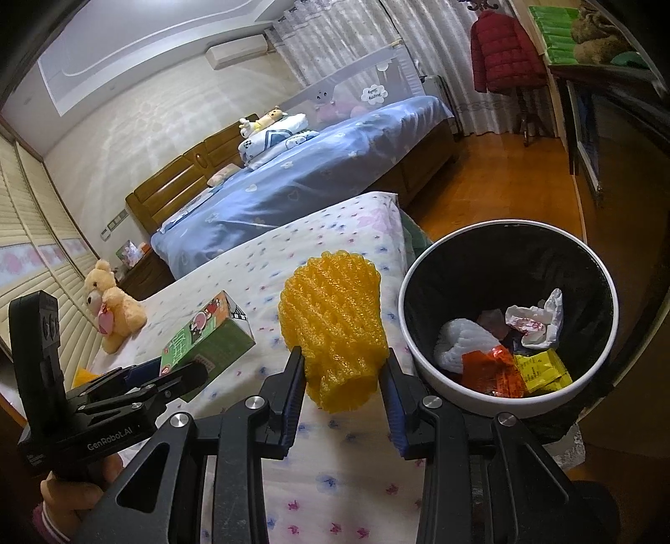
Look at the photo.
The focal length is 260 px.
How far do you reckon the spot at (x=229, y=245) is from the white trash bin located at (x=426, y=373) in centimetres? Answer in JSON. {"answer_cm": 62.7}
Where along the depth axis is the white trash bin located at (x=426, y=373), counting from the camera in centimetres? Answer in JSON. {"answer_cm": 16.3}
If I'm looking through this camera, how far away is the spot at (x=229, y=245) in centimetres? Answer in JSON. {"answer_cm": 64.7}
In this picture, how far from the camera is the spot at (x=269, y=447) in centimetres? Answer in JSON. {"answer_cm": 6.3}
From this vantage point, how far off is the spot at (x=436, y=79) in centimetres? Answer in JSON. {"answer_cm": 157.1}
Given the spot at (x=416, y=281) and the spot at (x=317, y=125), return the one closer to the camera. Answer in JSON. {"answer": "spot at (x=416, y=281)"}
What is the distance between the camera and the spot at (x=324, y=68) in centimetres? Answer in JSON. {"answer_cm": 223.9}
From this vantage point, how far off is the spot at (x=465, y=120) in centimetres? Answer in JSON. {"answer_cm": 184.7}
